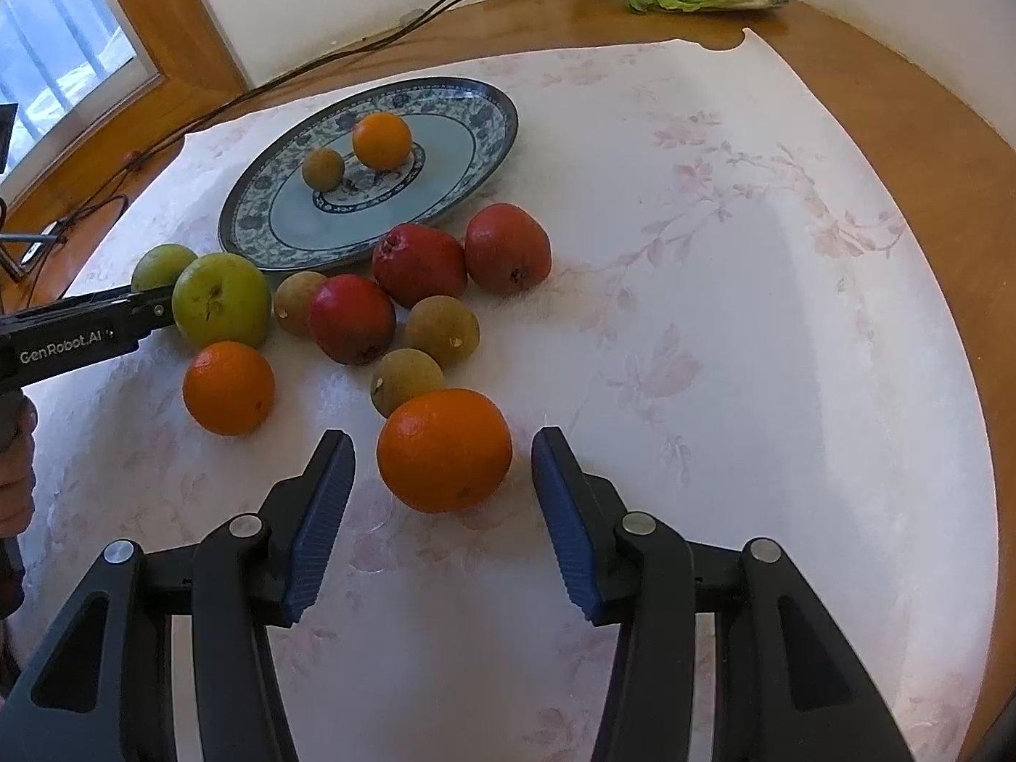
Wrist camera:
**I'm about to grab the orange at 445,445. How wide is it, in meters?**
Close to 0.035 metres.

**As seen in the photo, which lies farther from the camera: the brownish-yellow round fruit at 442,326 or the orange at 445,445?**
That would be the brownish-yellow round fruit.

**How far is the orange at 445,445 located from the glazed patterned plate at 284,225, in meters?**
roughly 0.178 metres

